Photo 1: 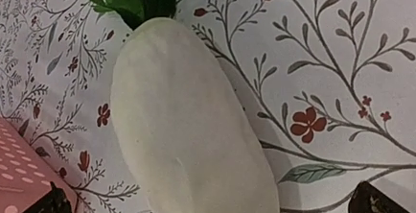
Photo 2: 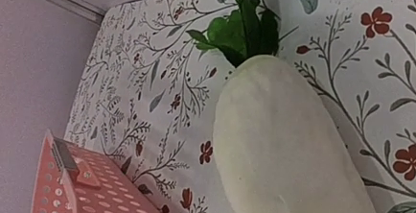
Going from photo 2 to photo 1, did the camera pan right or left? right
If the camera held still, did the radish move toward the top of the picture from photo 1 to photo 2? no
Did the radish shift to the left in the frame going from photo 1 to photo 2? no
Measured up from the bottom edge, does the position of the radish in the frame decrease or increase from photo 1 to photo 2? decrease
